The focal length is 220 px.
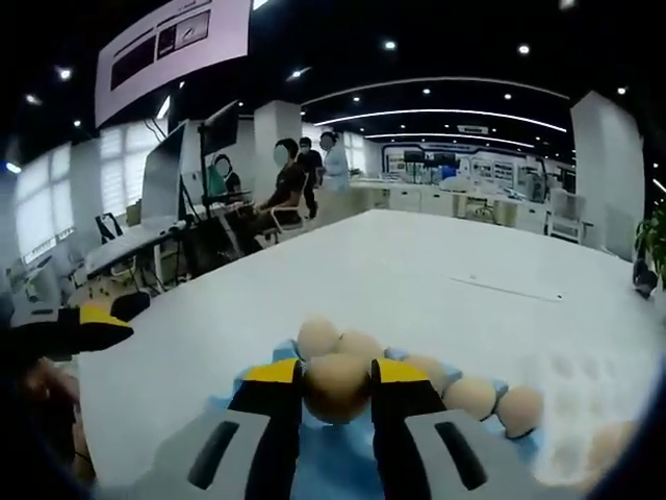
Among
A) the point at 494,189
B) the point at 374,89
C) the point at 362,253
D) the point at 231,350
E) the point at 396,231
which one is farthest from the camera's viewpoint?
the point at 374,89

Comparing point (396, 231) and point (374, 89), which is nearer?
point (396, 231)

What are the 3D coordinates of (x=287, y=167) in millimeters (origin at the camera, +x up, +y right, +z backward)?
(880, -473, -1964)

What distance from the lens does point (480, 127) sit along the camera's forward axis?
13.175 feet

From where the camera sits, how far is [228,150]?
394.3 cm

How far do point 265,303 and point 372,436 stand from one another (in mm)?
259

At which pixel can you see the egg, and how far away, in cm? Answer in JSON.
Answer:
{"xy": [337, 383], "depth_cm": 9.1}

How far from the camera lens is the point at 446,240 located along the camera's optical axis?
57.5 cm

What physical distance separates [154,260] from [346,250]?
162.9cm

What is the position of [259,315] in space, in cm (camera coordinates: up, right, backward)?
(-8.2, -11.1, -29.6)

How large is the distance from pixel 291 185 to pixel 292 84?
287.7 centimetres

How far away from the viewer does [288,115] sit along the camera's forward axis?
3.67 meters

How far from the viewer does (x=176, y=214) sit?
0.38 metres

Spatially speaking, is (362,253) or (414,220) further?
(414,220)

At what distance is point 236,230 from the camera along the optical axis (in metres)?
1.92

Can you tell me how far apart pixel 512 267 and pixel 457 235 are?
0.24 m

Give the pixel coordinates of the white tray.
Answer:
[593,417]

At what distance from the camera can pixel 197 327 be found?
26.2 cm

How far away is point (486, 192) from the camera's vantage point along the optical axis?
93.40 inches
